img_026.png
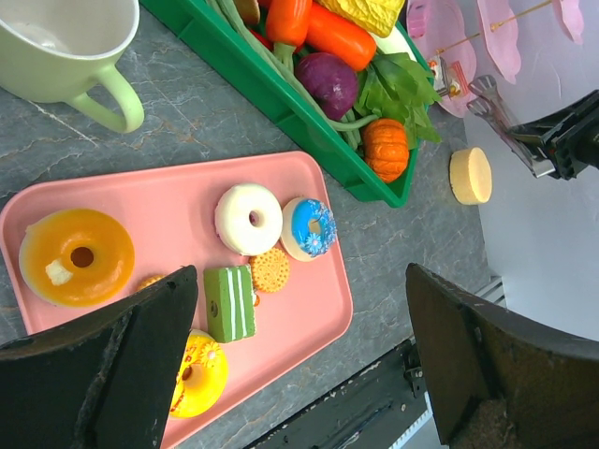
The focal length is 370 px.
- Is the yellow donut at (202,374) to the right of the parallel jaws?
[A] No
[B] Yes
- A
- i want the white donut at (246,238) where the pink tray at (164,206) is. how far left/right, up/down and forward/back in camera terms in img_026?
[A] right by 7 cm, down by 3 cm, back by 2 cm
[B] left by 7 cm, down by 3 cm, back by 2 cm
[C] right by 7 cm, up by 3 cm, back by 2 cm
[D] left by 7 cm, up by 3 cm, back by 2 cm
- D
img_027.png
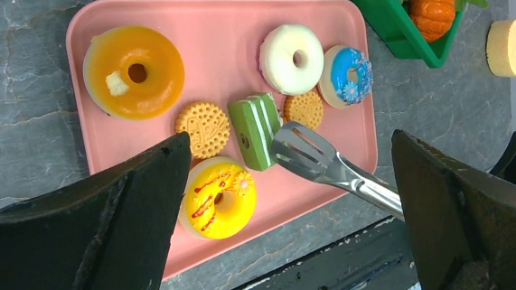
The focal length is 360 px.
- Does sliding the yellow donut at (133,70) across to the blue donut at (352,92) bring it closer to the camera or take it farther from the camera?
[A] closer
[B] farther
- B
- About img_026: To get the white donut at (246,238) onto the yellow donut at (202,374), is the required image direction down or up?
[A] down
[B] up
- A
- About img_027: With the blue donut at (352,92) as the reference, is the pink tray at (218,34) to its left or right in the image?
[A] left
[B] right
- A
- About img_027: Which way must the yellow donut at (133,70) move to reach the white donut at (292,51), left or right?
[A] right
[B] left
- A
